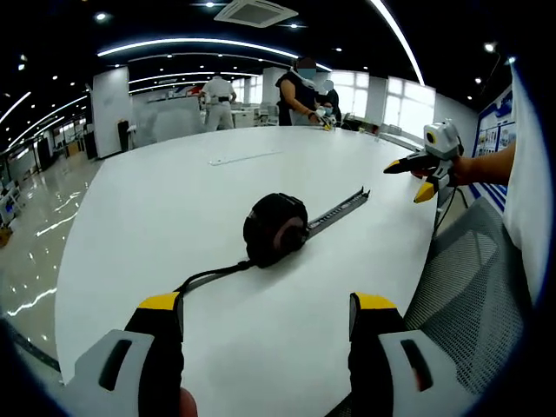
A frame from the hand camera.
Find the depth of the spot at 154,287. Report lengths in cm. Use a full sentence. The camera is separated from the spot at 154,287 by 18.6 cm.
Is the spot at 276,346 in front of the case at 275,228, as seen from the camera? yes
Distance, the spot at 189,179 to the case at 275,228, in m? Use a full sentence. Measured in 3D, the distance from the spot at 189,179 to the case at 275,228 is 0.353 m.
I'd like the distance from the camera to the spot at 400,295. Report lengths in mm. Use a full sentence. The range from the camera to the spot at 400,295 is 192 mm.
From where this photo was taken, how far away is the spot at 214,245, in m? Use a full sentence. Seen from the camera, the spot at 214,245 lies at a depth of 0.263 m.
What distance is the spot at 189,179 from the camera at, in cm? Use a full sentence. The spot at 189,179 appears at a camera distance of 45.1 cm.
